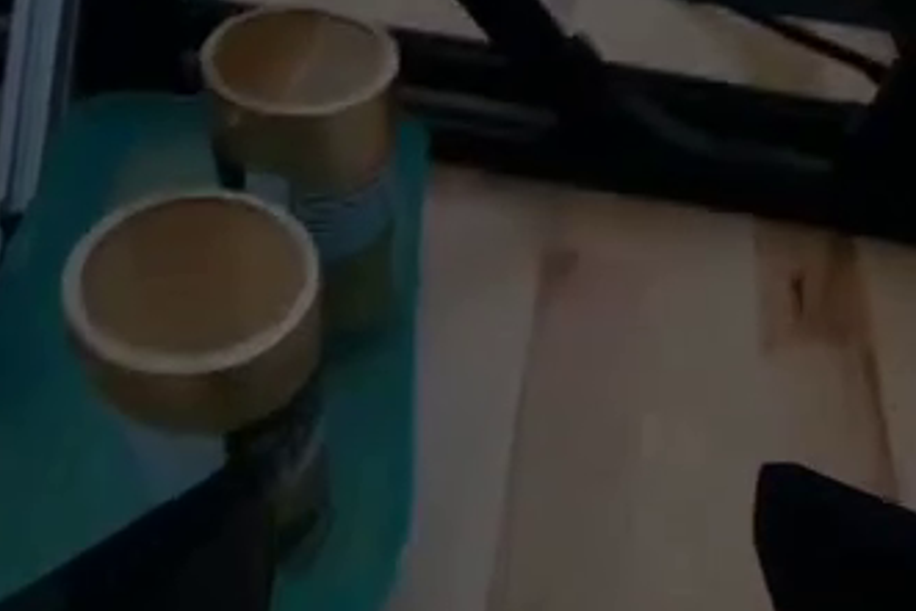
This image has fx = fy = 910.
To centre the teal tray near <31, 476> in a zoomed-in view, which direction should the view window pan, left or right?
Left
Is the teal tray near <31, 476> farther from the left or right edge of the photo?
Right
